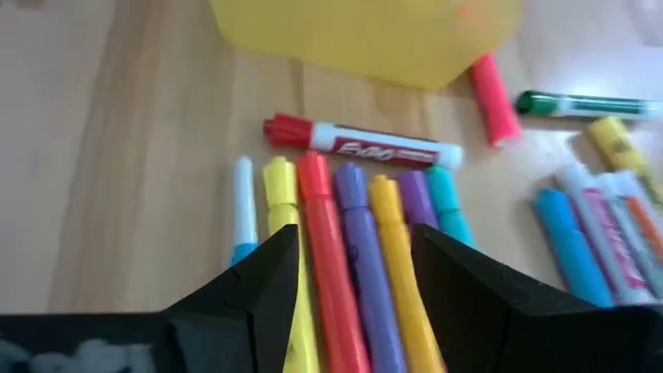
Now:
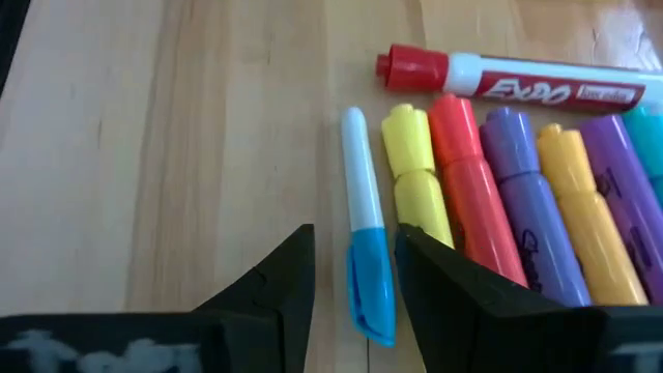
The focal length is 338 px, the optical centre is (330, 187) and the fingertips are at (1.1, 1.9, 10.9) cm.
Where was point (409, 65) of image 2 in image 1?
[286, 128]
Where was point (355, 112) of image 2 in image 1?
[245, 159]
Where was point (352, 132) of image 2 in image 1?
[240, 174]
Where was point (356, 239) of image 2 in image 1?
[236, 252]
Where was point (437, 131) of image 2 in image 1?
[301, 176]
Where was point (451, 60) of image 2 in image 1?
[315, 127]
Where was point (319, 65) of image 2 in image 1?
[224, 123]
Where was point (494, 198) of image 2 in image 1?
[334, 224]
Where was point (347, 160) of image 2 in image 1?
[235, 194]
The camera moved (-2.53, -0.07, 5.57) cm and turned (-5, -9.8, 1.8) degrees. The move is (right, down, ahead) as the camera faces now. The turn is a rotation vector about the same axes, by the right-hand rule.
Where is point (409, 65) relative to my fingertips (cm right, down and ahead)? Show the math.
In image 1: (286, 128)
Lens distortion: small
Without the rotation = (286, 128) rotated by (5, 9.8, -1.8) degrees = (341, 98)
Parallax in x = 341 - 409 = -68 px
Pixels from centre = 341 - 330 = 11 px
Depth = (focal length * move right - pixels from centre * move ahead) / parallax = (338 * (-2.53) - 11 * 5.57) / (-68) = (-855.14 - 61.27) / (-68) = -916.41 / (-68) = 13.5 cm
Right of the camera = (x - centre x) * depth / focal length = (409 - 330) * 13.5 / 338 = 3.2 cm
Down from the camera = (y - centre y) * depth / focal length = (65 - 187) * 13.5 / 338 = -4.9 cm
From the fingertips = (right, down, depth) - fingertips = (3.2, -4.9, 13.5) - (1.1, 1.9, 10.9) = (2.1, -6.8, 2.6) cm
Would closing now pinch that exact spot? no
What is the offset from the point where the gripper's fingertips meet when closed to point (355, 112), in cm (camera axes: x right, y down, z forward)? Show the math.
In image 1: (245, 159)
Lens distortion: small
Without the rotation = (245, 159) rotated by (5, 9.8, -1.8) degrees = (303, 132)
Parallax in x = 303 - 355 = -52 px
Pixels from centre = 303 - 330 = -27 px
Depth = (focal length * move right - pixels from centre * move ahead) / parallax = (338 * (-2.53) - (-27) * 5.57) / (-52) = (-855.14 - (-150.39)) / (-52) = -704.75 / (-52) = 13.6 cm
Right of the camera = (x - centre x) * depth / focal length = (355 - 330) * 13.6 / 338 = 1.0 cm
Down from the camera = (y - centre y) * depth / focal length = (112 - 187) * 13.6 / 338 = -3.0 cm
From the fingertips = (right, down, depth) - fingertips = (1.0, -3.0, 13.6) - (1.1, 1.9, 10.9) = (-0.1, -4.9, 2.7) cm
Would closing now pinch that exact spot? no
